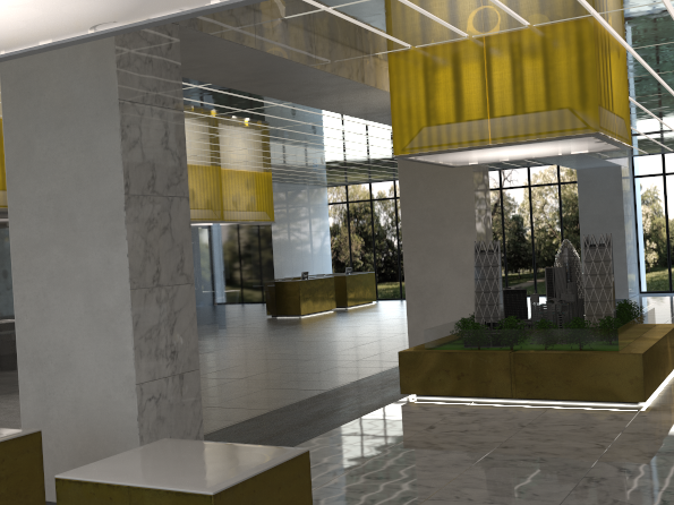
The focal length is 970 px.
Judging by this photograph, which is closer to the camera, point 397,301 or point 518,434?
point 518,434

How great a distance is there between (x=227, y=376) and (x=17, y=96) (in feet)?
39.2

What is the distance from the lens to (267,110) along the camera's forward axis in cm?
2242

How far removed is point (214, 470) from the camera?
680cm

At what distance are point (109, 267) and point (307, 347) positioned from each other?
17849 millimetres

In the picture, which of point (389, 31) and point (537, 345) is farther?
point (537, 345)

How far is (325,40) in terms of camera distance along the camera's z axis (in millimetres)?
15356

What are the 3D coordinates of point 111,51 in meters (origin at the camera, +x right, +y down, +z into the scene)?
(-2.30, -2.12, 9.97)

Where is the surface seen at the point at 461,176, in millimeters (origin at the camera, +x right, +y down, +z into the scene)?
(2585, -1670, 22872)

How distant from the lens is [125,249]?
9963 mm

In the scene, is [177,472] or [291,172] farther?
[291,172]

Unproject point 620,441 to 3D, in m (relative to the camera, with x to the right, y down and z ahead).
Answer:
(3.45, 2.42, 13.81)

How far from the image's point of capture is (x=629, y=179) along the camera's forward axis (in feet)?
149

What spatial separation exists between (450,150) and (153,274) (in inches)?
303

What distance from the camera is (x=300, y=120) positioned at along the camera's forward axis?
24706 millimetres

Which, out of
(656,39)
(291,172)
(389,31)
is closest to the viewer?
(389,31)

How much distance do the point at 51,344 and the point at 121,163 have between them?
220 centimetres

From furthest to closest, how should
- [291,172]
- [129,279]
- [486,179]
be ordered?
[291,172] → [486,179] → [129,279]

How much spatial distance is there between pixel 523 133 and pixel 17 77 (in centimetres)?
868

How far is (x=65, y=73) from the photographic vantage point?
1019cm

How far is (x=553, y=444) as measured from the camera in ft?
44.6

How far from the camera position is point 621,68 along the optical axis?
1858 cm

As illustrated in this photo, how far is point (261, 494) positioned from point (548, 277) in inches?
561
